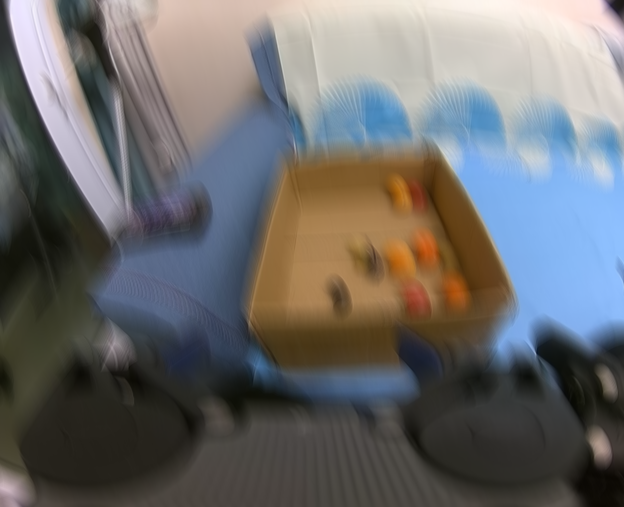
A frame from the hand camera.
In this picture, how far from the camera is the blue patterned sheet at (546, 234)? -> 42.8 centimetres from the camera.
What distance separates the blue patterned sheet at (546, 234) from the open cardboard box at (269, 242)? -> The distance is about 53.3 centimetres.
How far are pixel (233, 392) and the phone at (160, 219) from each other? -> approx 25.4 centimetres
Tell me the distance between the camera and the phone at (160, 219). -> 36.7 centimetres.
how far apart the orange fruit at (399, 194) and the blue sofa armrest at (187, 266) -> They're about 38.4 centimetres apart.
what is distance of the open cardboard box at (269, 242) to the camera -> Somewhere near 39.0 centimetres.
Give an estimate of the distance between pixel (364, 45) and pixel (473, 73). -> Around 30.8 centimetres, point to point.
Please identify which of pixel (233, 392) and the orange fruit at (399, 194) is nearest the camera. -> That's pixel (233, 392).
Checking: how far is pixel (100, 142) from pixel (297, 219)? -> About 75.5 centimetres apart.
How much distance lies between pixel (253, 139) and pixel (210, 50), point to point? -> 53.9 centimetres
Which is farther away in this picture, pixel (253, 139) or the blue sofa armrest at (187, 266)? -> Probably pixel (253, 139).
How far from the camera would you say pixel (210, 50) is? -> I'd say 77.0 centimetres.
